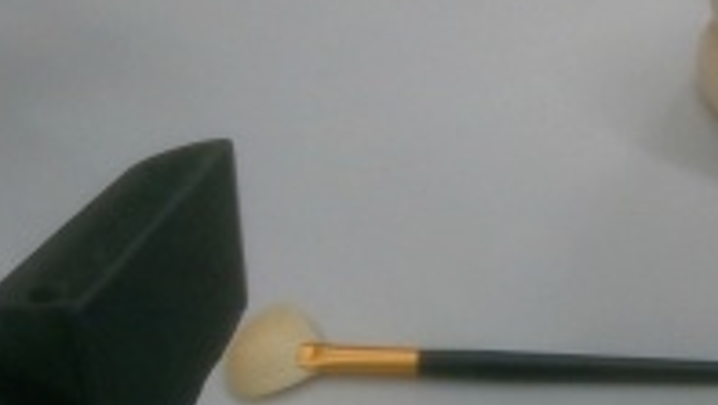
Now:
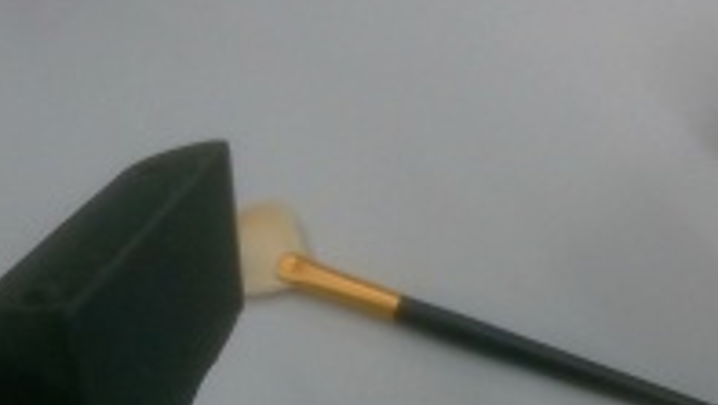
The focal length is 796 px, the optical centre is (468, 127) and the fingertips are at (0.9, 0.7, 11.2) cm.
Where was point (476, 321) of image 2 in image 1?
[493, 352]
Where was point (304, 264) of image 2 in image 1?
[321, 349]
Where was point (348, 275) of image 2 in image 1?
[364, 346]
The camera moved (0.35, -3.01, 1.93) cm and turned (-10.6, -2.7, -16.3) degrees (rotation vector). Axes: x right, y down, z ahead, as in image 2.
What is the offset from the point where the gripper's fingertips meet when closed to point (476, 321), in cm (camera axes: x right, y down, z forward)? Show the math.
Same point in image 1: (493, 352)
Lens distortion: small
Corrected for the turn = (493, 352) rotated by (10.6, 2.7, 16.3) degrees = (487, 204)
Shift in y = 204 - 321 = -117 px
Pixels from centre = 204 - 127 = 77 px
Depth = (focal length * move down - pixels from centre * move ahead) / shift = (796 * (-3.01) - 77 * 1.93) / (-117) = (-2395.96 - 148.61) / (-117) = -2544.57 / (-117) = 21.7 cm
Right of the camera = (x - centre x) * depth / focal length = (476 - 468) * 21.7 / 796 = 0.2 cm
Down from the camera = (y - centre y) * depth / focal length = (321 - 127) * 21.7 / 796 = 5.3 cm
From the fingertips = (right, down, depth) - fingertips = (0.2, 5.3, 21.7) - (0.9, 0.7, 11.2) = (-0.7, 4.6, 10.5) cm
Between the fingers? no
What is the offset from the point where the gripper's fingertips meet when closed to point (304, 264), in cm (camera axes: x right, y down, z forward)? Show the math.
Same point in image 1: (321, 349)
Lens distortion: small
Corrected for the turn = (321, 349) rotated by (10.6, 2.7, 16.3) degrees = (329, 155)
Shift in y = 155 - 264 = -109 px
Pixels from centre = 155 - 127 = 28 px
Depth = (focal length * move down - pixels from centre * move ahead) / shift = (796 * (-3.01) - 28 * 1.93) / (-109) = (-2395.96 - 54.04) / (-109) = -2450 / (-109) = 22.5 cm
Right of the camera = (x - centre x) * depth / focal length = (304 - 468) * 22.5 / 796 = -4.6 cm
Down from the camera = (y - centre y) * depth / focal length = (264 - 127) * 22.5 / 796 = 3.9 cm
From the fingertips = (right, down, depth) - fingertips = (-4.6, 3.9, 22.5) - (0.9, 0.7, 11.2) = (-5.5, 3.2, 11.3) cm
Between the fingers? no
